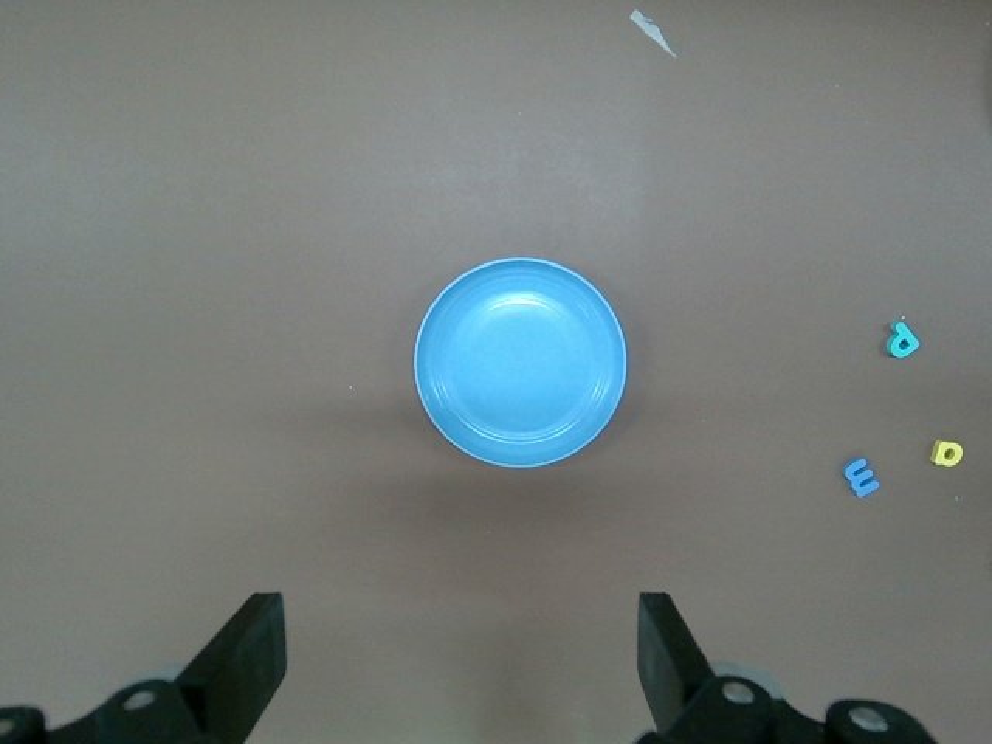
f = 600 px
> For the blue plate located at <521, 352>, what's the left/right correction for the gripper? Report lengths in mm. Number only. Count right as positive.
+29
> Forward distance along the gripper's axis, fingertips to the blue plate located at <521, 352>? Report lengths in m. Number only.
0.416
